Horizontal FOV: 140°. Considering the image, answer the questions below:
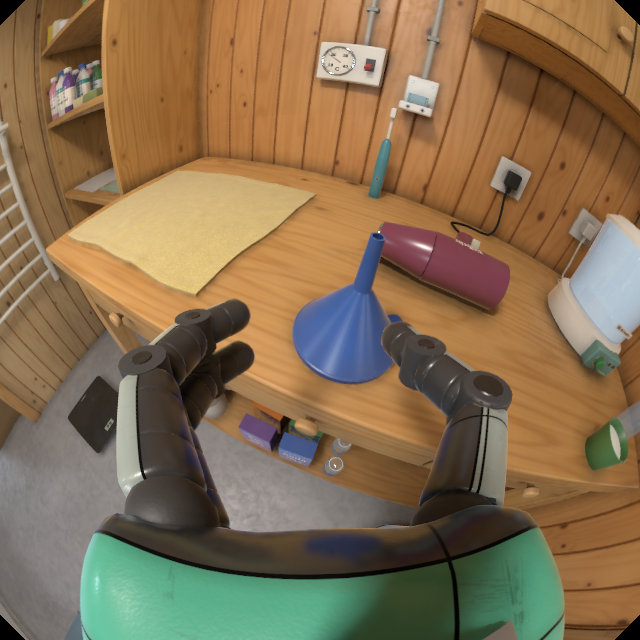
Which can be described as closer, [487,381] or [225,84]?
[487,381]

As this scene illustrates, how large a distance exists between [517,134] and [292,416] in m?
0.73

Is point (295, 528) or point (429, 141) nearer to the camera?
point (429, 141)

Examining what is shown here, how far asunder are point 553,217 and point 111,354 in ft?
6.17

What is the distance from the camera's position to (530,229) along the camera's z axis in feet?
1.61

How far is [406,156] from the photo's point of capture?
1.702 feet

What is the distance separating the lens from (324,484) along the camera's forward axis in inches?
34.86

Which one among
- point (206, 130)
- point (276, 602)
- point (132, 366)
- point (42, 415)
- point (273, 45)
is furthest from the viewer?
point (42, 415)

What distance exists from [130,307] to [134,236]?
0.18 meters

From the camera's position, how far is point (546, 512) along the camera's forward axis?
0.35 m

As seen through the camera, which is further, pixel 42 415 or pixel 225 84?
pixel 42 415

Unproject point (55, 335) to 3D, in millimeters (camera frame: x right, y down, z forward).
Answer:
(-1315, 77, 826)

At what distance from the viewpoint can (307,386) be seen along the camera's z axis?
0.24m

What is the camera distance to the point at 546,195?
0.41 meters

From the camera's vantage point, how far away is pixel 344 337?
0.755 feet

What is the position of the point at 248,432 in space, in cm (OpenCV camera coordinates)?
(-20.0, 31.4, 66.8)

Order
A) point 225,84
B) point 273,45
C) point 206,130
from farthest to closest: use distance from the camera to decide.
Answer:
point 206,130 > point 225,84 > point 273,45

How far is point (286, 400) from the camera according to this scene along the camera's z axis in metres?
0.24

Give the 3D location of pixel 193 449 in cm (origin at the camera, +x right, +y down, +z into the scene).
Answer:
(-2.9, 2.9, 4.9)

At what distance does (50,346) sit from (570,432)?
178.5cm

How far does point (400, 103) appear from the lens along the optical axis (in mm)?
382

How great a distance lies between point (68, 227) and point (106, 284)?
1017 millimetres

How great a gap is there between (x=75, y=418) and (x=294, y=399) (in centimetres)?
134.4
